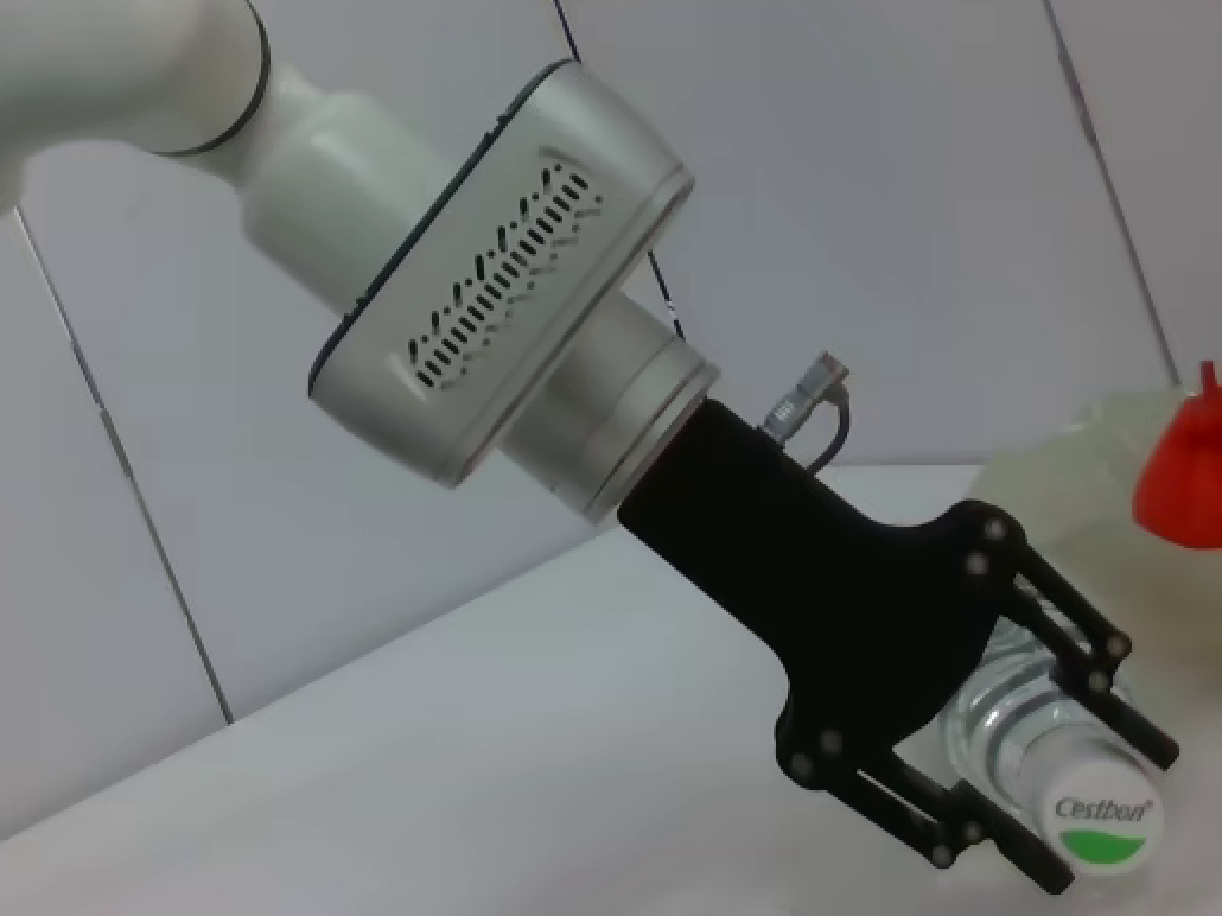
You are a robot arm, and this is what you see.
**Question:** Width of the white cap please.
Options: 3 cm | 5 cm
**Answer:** 3 cm

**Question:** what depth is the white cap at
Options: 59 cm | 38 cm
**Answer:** 38 cm

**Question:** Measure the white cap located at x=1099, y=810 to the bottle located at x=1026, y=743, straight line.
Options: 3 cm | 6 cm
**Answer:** 3 cm

